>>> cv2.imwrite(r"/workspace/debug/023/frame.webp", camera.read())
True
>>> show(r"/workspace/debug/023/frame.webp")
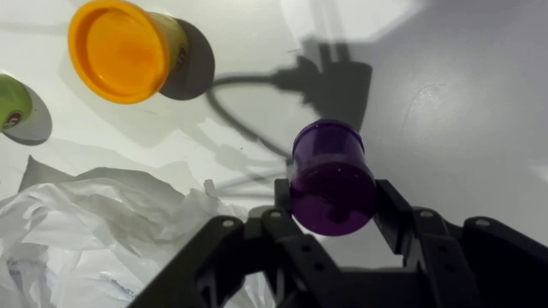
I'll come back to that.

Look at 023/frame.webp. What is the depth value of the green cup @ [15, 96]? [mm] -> 225 millimeters
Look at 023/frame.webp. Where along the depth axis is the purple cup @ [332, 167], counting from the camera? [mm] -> 144 millimeters
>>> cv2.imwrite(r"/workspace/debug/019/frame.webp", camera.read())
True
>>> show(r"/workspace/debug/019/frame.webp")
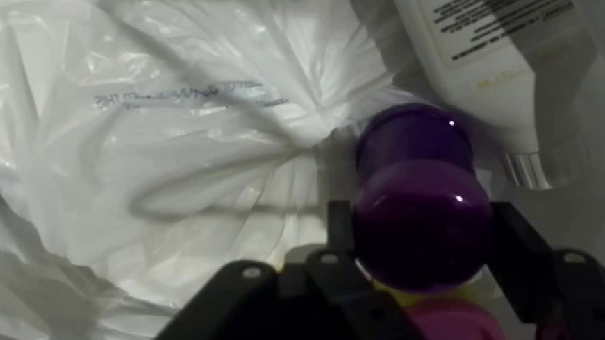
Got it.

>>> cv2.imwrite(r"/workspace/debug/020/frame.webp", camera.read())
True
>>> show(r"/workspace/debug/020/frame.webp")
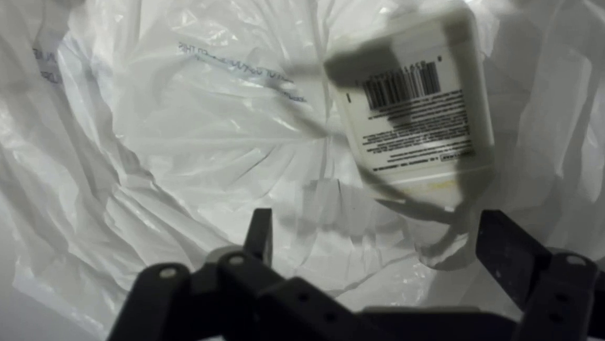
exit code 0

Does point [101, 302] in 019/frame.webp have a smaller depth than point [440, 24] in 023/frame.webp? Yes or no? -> no
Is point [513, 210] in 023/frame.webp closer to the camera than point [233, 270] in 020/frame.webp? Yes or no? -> no
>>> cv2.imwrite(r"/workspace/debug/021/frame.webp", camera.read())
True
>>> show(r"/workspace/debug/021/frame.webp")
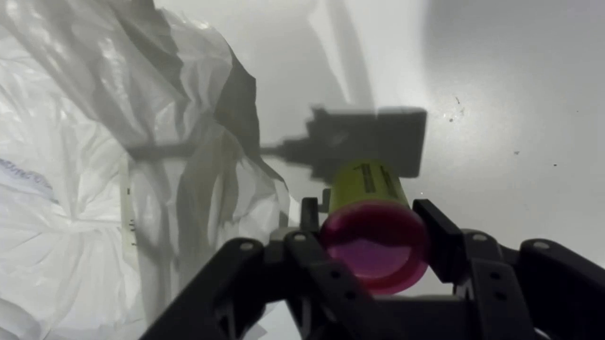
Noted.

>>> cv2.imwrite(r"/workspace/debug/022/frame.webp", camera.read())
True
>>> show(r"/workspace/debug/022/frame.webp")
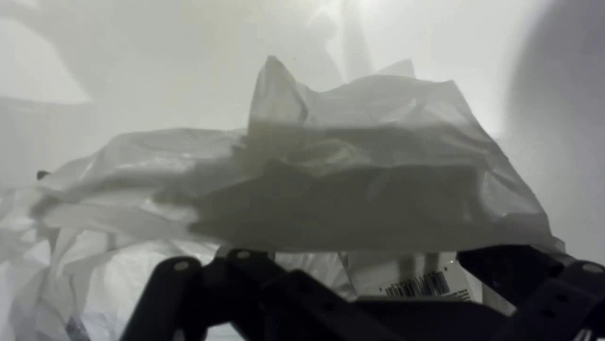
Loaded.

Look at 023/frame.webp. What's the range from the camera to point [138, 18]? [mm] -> 152 millimeters
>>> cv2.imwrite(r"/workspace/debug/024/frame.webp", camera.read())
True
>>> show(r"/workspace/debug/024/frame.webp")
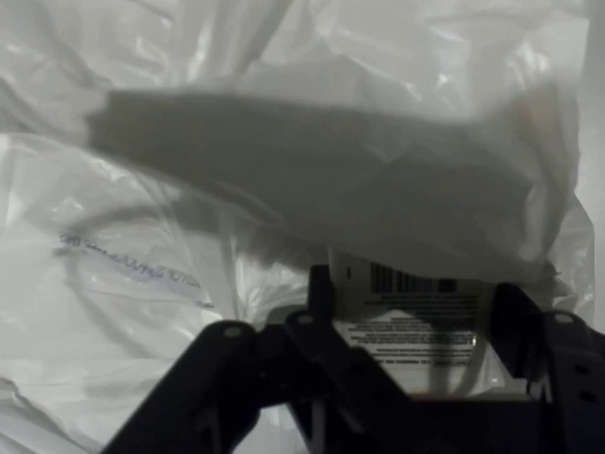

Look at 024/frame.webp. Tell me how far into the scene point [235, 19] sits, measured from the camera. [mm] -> 147 millimeters
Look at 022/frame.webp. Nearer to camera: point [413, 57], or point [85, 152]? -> point [413, 57]
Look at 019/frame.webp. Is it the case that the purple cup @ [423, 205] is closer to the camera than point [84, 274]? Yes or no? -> yes
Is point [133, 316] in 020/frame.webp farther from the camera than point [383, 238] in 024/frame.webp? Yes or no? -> no
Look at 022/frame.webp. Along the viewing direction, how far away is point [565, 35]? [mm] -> 151 millimeters
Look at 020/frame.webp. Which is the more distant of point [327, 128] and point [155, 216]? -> point [155, 216]
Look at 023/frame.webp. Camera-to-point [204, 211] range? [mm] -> 254 millimeters
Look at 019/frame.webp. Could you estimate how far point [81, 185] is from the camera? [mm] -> 207 millimeters
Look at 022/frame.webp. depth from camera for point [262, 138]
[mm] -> 180 millimeters
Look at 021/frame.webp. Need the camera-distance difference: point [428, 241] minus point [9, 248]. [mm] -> -105 millimeters
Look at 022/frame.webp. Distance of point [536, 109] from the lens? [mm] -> 161 millimeters
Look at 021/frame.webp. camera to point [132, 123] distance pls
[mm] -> 203 millimeters
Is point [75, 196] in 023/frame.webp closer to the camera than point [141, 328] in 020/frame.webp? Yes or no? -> no
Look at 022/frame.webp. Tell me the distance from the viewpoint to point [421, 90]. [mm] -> 169 millimeters
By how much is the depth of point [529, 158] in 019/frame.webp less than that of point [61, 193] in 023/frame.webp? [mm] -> 29 millimeters
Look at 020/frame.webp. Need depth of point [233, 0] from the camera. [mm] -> 173 millimeters
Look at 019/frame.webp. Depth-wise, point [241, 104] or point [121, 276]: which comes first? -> point [241, 104]
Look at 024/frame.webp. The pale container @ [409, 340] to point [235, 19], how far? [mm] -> 117 millimeters
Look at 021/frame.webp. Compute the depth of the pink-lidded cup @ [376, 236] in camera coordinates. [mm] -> 138 millimeters
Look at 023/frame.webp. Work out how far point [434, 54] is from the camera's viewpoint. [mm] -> 192 millimeters
